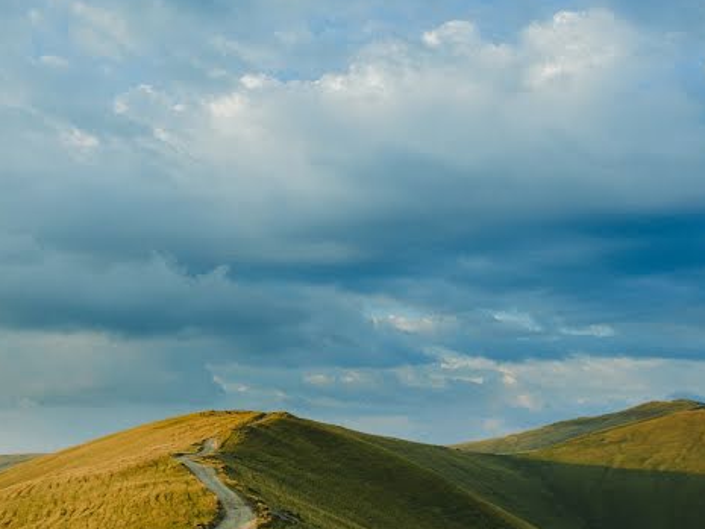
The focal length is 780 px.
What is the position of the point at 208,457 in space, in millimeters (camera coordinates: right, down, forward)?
(-13454, 18201, 71952)

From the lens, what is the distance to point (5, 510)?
60720 mm

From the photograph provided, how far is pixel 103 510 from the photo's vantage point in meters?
54.5

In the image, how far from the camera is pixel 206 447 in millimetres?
78259

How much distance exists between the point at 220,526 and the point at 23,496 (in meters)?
23.6

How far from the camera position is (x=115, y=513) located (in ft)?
175

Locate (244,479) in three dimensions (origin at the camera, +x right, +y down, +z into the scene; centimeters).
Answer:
(-901, 1805, 6446)

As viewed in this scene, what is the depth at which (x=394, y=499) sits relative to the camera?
79398 millimetres

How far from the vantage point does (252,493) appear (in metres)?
59.2

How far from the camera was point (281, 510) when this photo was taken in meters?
56.0

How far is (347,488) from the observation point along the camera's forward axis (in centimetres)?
7715

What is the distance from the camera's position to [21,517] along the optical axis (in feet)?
189

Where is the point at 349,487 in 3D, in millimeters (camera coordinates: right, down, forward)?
(-578, 22174, 77864)

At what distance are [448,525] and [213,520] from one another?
1331 inches
